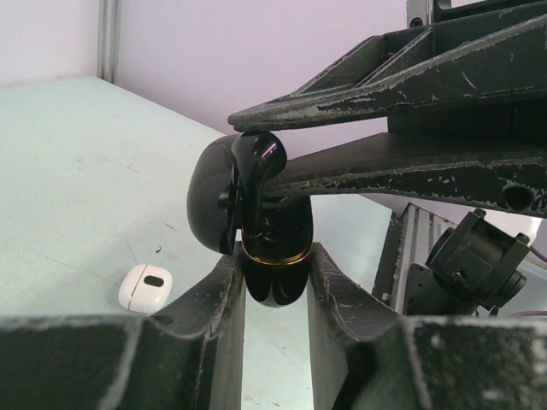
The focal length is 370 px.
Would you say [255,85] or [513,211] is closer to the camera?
[513,211]

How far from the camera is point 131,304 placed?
13.60 inches

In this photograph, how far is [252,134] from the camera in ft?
0.34

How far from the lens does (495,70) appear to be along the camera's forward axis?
0.09 meters

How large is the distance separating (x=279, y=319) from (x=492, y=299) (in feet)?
0.72

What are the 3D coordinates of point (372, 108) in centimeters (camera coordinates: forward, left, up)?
(9.7, -2.6, 2.6)

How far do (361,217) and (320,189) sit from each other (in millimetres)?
544

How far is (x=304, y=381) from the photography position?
1.125 feet

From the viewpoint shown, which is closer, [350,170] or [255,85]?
[350,170]

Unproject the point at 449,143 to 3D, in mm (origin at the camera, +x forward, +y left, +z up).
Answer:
(110, -54, 19)

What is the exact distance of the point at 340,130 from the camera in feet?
2.33

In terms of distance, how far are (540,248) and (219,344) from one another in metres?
0.78

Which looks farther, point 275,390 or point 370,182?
point 275,390

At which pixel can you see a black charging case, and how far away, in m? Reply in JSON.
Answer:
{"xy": [274, 290], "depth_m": 0.117}

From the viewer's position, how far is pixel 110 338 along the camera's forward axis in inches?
1.34

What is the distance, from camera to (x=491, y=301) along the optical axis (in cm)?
35.9

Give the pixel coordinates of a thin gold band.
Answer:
(279,262)

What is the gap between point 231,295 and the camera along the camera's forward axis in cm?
9.2

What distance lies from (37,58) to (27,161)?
311mm
